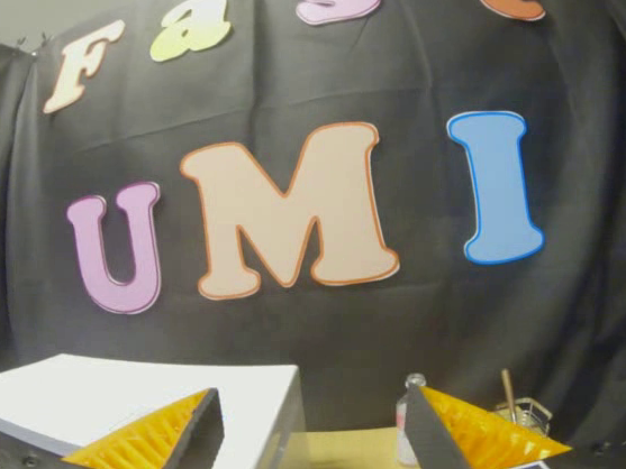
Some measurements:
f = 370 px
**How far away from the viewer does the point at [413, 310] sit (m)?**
That's 0.572 m.

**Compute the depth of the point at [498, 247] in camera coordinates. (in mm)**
Around 546 mm.

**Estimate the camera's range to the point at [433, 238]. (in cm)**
The point at [433, 238] sits about 56.6 cm away.

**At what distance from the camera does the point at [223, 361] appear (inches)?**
About 24.6 in.

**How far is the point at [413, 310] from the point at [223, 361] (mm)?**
My estimate is 367 mm.

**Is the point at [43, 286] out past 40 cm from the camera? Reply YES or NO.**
YES

